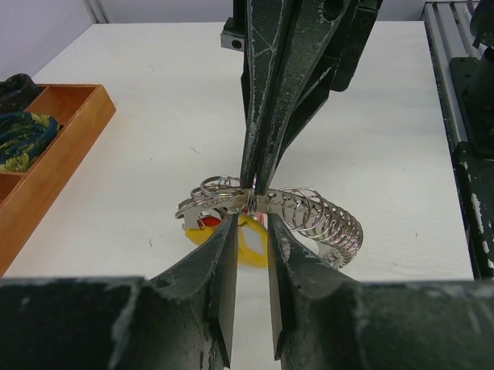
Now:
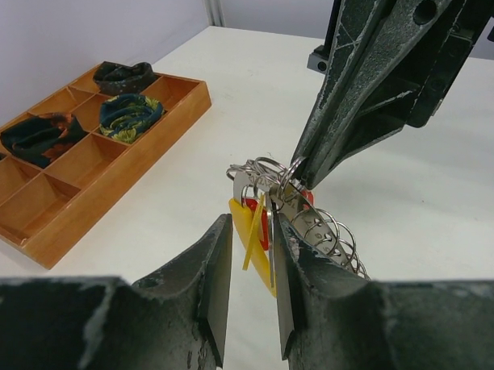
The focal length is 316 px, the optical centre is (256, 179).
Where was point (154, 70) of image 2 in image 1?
[36, 81]
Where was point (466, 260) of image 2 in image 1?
[405, 208]
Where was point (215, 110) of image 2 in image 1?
[121, 115]
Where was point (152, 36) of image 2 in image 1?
[24, 43]
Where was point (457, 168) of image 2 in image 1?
[375, 125]
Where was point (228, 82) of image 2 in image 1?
[129, 82]
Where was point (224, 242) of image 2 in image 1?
on the gripper
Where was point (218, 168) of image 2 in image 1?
[140, 176]
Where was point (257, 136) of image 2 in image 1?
[176, 133]
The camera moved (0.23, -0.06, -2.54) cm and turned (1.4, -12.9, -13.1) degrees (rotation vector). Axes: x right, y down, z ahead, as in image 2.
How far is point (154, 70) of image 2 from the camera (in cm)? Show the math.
Same point in image 1: (36, 81)
Lens distortion: small
With the camera's turn undone = (36, 81) rotated by (-1.4, 12.9, 13.1) degrees = (152, 65)
Disparity in y = 65 − 70 = -5 px, too small to triangulate
Estimated depth ≈ 66.8 cm
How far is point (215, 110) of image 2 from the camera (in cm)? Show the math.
Same point in image 1: (121, 115)
Lens distortion: small
With the camera's turn undone = (121, 115) rotated by (-1.4, 12.9, 13.1) degrees = (214, 107)
Disparity in y = 107 − 110 = -3 px, too small to triangulate
Estimated depth ≈ 53.5 cm
